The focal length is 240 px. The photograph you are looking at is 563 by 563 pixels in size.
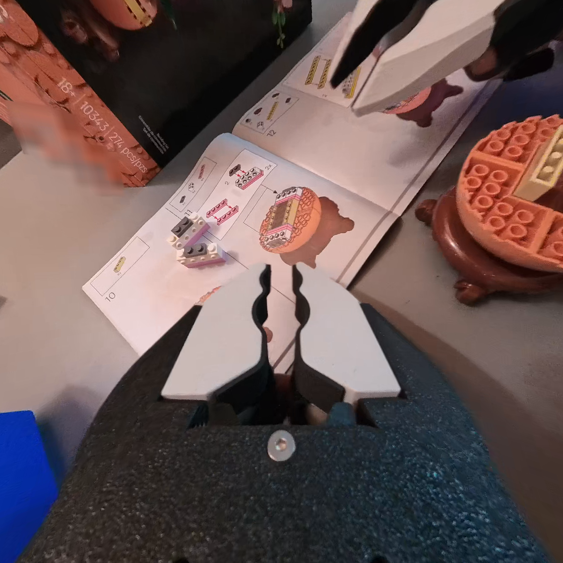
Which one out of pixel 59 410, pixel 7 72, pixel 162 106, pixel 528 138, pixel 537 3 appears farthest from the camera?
pixel 162 106

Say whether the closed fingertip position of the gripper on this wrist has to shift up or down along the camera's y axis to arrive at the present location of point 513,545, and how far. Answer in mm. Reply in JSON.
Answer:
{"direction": "down", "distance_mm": 53}

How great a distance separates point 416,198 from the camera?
0.572 feet

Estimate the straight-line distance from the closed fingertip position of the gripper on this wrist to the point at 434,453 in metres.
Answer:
0.109

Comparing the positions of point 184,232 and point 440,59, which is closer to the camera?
point 440,59

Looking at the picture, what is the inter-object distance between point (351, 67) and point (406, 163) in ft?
0.280

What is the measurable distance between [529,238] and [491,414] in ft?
0.304

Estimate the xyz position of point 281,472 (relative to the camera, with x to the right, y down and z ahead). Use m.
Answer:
(0.000, 0.037, 0.046)

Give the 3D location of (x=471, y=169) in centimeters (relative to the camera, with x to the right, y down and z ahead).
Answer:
(9.6, -5.7, 11.9)

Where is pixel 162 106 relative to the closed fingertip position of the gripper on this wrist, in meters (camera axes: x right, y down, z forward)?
(-0.102, -0.139, 0.056)

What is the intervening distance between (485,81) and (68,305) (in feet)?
1.289

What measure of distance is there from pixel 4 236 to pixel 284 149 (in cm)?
29.4

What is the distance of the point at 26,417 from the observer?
0.157 meters

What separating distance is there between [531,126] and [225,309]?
0.169m

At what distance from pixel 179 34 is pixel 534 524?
0.367 m

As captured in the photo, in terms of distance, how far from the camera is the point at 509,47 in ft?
0.352

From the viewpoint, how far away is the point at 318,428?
5.2 centimetres

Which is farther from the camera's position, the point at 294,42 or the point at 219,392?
the point at 294,42

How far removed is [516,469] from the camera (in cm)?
11.7

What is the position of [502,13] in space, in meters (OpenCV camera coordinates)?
(0.083, -0.101, 0.089)

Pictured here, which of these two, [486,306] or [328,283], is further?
[486,306]

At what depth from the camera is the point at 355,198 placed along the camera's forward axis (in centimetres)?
17.7

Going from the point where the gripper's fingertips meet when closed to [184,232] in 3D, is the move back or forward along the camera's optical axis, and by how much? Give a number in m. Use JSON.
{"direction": "forward", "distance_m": 0.037}

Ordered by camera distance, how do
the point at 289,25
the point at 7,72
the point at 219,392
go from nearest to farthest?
the point at 219,392 < the point at 7,72 < the point at 289,25

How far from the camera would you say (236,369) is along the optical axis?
0.070m

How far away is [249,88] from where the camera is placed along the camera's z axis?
0.247 meters

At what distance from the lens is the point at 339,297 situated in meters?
0.098
